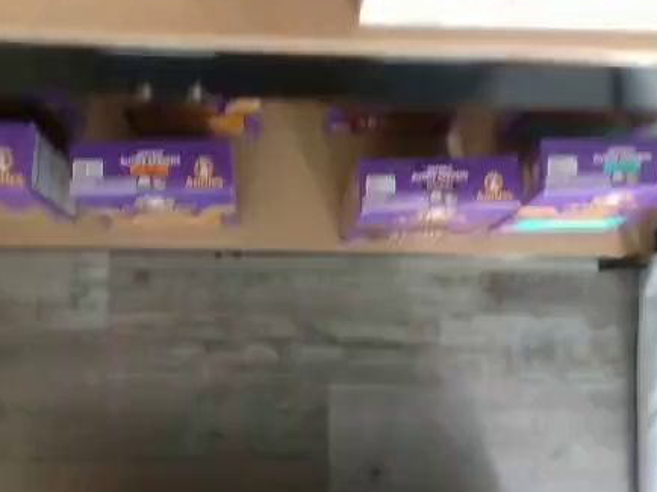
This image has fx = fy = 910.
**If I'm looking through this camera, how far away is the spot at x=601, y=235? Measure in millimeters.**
It's 1003 mm away.

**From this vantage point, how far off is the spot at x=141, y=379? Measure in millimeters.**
1015 mm or so.

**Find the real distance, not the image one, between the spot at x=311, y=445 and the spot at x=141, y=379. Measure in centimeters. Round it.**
Around 20 cm.

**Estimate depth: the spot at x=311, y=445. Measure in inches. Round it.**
Estimated at 40 in.

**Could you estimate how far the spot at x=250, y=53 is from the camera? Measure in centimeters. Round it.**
I'd say 34 cm.

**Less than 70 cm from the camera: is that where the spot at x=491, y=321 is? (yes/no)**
no

